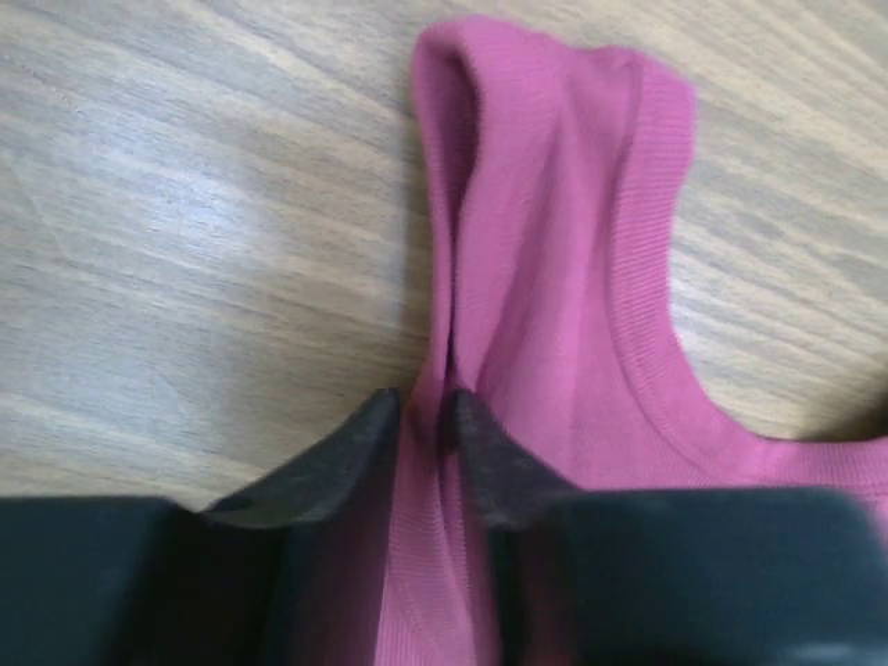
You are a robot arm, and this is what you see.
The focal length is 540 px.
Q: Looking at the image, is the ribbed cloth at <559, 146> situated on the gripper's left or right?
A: Right
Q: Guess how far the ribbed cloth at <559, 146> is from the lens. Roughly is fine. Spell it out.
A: Fourteen centimetres
